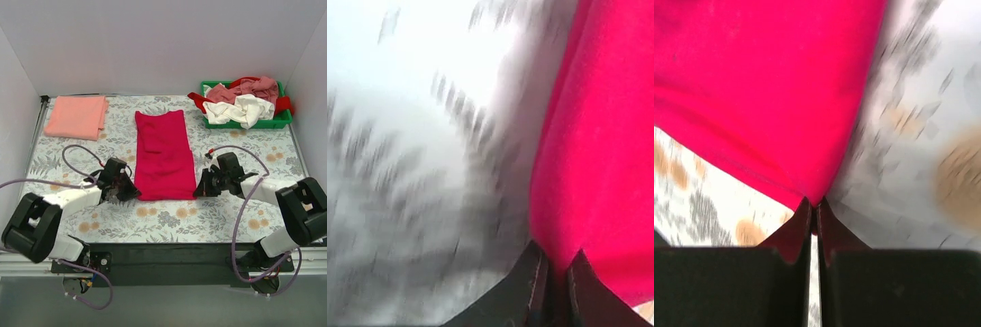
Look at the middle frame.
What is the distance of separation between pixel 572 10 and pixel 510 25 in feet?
0.063

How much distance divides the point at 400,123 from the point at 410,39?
0.021 meters

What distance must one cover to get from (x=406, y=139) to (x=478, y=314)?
0.173 feet

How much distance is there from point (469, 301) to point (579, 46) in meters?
0.092

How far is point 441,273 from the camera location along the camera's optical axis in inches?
5.64

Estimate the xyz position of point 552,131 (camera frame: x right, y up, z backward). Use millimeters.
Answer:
(18, 9, -127)

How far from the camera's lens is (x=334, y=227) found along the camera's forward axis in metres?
0.122

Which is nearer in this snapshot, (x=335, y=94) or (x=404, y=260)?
(x=335, y=94)

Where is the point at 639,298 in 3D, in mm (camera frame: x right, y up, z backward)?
(64, -58, -181)

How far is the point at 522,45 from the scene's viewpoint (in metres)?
0.122

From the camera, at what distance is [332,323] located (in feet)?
0.440

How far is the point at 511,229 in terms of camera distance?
14.8 cm

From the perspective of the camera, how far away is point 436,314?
15.0 cm

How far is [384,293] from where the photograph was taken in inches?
5.41

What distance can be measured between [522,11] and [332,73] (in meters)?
0.049

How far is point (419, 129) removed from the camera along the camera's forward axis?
12.0cm

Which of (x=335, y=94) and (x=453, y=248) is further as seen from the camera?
(x=453, y=248)

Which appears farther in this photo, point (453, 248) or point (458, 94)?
point (453, 248)

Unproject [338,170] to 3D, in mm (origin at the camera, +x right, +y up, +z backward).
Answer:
(-37, -2, -116)

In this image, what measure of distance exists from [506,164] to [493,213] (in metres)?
0.017

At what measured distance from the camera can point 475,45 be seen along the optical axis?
0.117m
